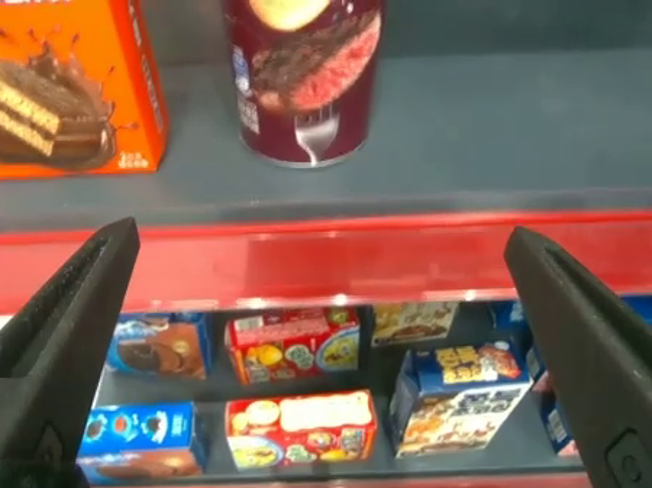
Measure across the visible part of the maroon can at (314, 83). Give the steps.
Physical size ~ 6.0 cm
Endpoints: (235, 83), (373, 83)
Size in the image = 373 - 235 = 138 px
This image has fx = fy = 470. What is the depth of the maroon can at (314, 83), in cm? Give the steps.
Distance from the camera = focal length * physical size / size in the image = 470 * 6.0 / 138 = 20.4 cm
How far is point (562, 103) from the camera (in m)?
0.249
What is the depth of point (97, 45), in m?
0.185
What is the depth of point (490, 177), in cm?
21.7
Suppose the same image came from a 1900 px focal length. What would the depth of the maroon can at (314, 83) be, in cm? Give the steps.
Distance from the camera = focal length * physical size / size in the image = 1900 * 6.0 / 138 = 82.6 cm
